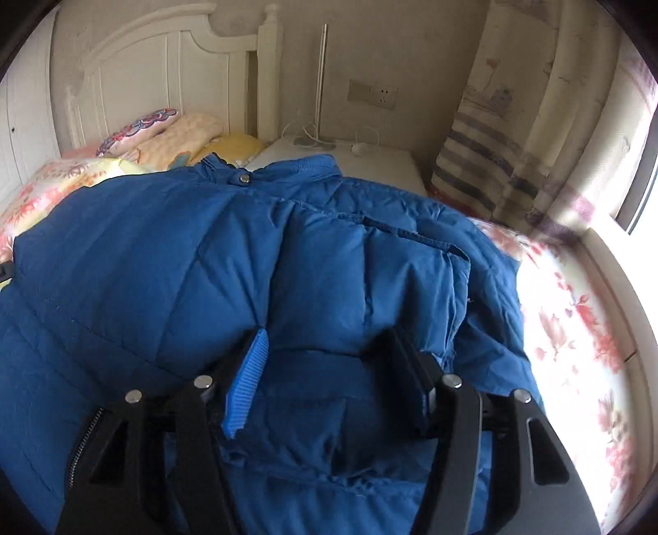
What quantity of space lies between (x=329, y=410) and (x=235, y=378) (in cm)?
3.9

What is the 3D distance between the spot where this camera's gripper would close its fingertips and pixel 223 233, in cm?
8.2

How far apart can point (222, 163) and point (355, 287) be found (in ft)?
0.877

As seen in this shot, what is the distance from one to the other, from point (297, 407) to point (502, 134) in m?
0.711

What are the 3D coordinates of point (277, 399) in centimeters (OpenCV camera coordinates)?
(-2.0, 5.1, 9.1)

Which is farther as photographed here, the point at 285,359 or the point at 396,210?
the point at 396,210

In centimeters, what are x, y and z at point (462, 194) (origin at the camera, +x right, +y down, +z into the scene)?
(36.8, -21.0, 60.7)

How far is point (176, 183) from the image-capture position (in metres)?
0.166

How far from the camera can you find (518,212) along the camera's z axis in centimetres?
42.3

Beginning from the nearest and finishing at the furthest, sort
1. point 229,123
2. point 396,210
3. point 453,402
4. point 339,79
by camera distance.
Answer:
1. point 453,402
2. point 396,210
3. point 339,79
4. point 229,123

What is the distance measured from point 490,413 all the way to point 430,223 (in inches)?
6.75

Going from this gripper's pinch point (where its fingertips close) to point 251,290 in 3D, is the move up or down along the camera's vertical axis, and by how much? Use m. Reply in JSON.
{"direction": "up", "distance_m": 0.027}

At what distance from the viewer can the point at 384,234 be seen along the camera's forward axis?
13.8cm

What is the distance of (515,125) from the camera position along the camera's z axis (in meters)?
0.422

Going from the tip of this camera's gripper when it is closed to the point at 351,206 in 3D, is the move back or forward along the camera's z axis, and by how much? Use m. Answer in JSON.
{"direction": "forward", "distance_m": 0.093}

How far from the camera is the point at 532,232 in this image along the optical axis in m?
0.294

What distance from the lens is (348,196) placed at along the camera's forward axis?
0.762 feet

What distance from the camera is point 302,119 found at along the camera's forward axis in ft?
2.720

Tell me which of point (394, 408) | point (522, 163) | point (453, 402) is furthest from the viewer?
point (522, 163)

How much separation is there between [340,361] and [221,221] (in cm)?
10.1

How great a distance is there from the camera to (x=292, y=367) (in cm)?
10.3

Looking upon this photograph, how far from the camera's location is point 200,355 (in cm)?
9.5

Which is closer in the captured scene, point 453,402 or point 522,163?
point 453,402

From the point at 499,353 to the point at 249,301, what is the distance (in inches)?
5.33

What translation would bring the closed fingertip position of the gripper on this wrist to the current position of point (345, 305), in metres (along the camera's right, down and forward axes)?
(0.007, -0.022, -0.018)

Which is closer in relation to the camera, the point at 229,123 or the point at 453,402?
the point at 453,402

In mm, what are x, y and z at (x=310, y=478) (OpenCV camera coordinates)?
(-7, 78, 72)
